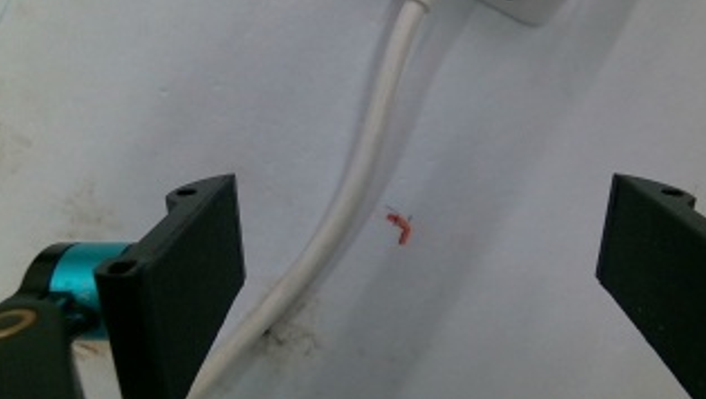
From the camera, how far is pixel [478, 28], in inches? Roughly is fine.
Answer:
The camera is 7 in from pixel [478, 28].
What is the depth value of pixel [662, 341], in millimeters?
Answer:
Maybe 84 mm.
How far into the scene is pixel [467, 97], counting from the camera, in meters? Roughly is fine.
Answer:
Maybe 0.17 m.
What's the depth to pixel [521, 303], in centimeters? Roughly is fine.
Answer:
Depth: 17 cm.
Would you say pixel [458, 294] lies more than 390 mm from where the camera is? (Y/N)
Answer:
N.
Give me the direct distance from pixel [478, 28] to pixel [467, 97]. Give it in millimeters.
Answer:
Around 24 mm, point to point.
